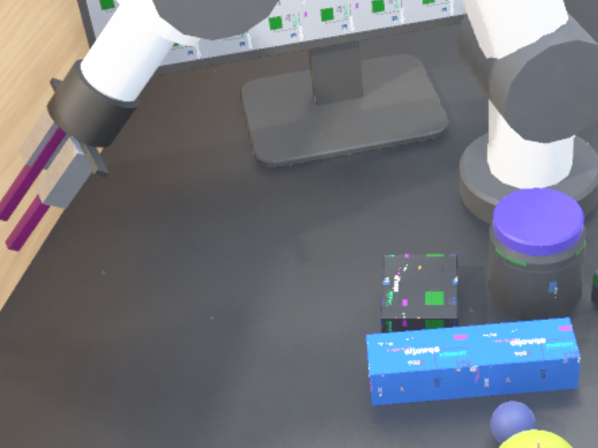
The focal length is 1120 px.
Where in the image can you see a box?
[419,293]

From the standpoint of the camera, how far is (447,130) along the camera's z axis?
48.65 inches

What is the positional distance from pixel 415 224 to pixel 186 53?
1.012ft

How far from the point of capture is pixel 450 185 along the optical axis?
1.17 metres

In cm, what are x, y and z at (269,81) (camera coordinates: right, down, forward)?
(-3.5, -16.9, 133.2)

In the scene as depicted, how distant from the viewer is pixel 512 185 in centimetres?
110.0

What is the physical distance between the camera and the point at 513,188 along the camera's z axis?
3.598ft

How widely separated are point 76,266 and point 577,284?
1.605ft

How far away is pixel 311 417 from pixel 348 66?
1.511ft

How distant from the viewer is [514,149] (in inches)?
42.11

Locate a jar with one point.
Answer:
(536, 254)

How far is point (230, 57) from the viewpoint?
1215mm

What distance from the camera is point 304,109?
50.39 inches

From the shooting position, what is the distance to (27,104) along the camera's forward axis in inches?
43.60

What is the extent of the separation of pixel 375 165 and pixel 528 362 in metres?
0.35

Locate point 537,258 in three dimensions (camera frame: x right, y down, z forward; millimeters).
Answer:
(204, 29, 953)
